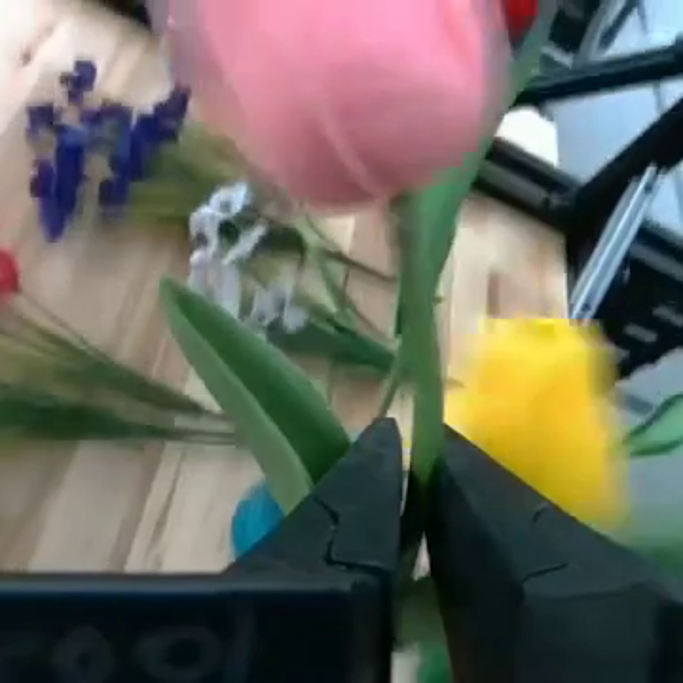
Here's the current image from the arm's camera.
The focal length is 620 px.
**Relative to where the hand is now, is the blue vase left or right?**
left

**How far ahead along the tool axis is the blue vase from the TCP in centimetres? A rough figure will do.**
20 cm

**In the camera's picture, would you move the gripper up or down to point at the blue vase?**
down

